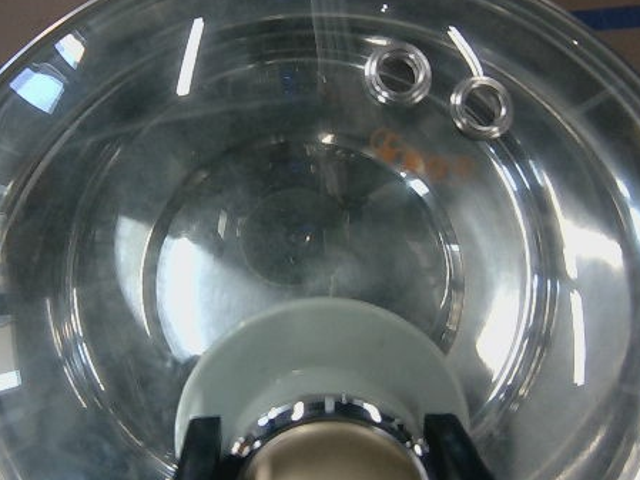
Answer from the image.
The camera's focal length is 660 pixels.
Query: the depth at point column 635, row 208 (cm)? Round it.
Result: Looks like 20cm.
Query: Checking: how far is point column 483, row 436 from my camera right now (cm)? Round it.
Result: Approximately 27cm.
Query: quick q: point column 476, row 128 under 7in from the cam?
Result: no
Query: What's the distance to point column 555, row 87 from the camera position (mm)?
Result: It's about 191mm away.
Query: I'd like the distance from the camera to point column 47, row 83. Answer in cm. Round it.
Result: It's 18cm away.
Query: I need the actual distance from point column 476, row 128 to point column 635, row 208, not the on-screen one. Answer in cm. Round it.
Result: Roughly 6cm in a straight line.
